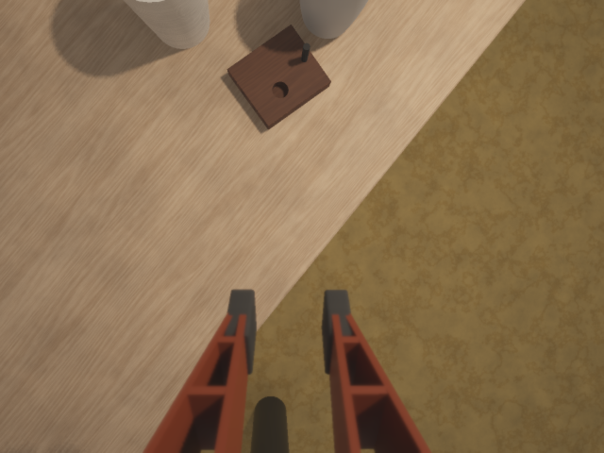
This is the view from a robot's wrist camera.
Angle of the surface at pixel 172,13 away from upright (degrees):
6
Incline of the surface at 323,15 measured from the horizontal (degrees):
85
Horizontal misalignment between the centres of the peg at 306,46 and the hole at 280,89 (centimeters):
4.0
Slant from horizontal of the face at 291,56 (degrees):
0
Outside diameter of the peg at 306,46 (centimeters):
0.7
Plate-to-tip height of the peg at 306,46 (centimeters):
2.9
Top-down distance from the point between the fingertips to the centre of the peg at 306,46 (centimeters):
19.5
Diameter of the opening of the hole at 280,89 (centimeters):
1.7
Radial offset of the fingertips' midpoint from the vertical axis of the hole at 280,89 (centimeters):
16.1
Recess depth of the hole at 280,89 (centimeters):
1.0
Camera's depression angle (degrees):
85
